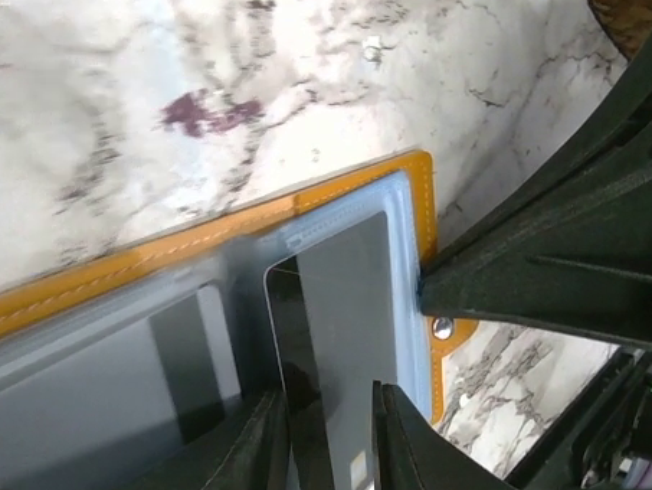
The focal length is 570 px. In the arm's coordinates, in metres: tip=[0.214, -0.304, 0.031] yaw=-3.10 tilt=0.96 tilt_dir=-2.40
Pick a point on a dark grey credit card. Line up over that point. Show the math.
Dark grey credit card: pixel (340, 350)
Spot straight below the gripper: (315, 391)
Offset right in the picture ≈ 0.010 m
Offset up in the picture ≈ 0.009 m
Picture right, in the arm's axes = (cos(yaw), sin(yaw)) = (cos(-3.10), sin(-3.10)) = (-0.999, -0.042)
Picture up, in the arm's axes = (-sin(yaw), cos(yaw)) = (0.042, -0.999)
Move = offset right * picture right + offset up * picture up = 0.010 * (-0.999, -0.042) + 0.009 * (0.042, -0.999) = (-0.010, -0.009) m
New position = tip + move = (0.214, -0.304) + (-0.010, -0.009) = (0.204, -0.313) m
Distance to move = sqrt((-0.010)^2 + (-0.009)^2) = 0.013 m
Already lined up (within 0.02 m)? 0.013 < 0.02, so yes
